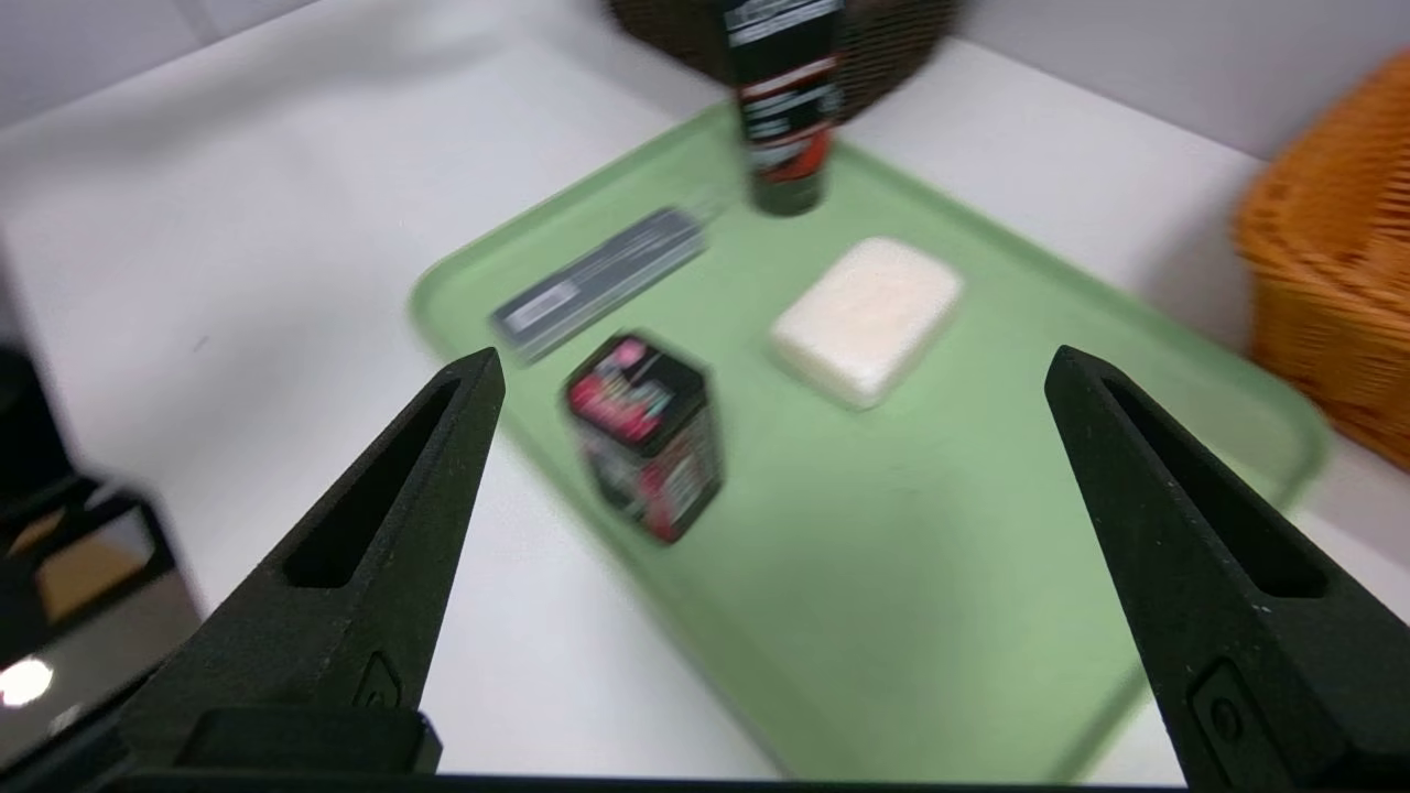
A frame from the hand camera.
End to end, the white soap bar spans about 89 millimetres.
Edge to edge, the white soap bar spans 62 millimetres.
The flat grey case has a depth from the camera of 381 millimetres.
In the real scene, the white soap bar near [866, 318] and the small dark box near [644, 435] are separated by 143 millimetres, point to point.
Between the small dark box and the white soap bar, the one more in the foreground is the small dark box.
The camera is separated from the green tray by 310 millimetres.
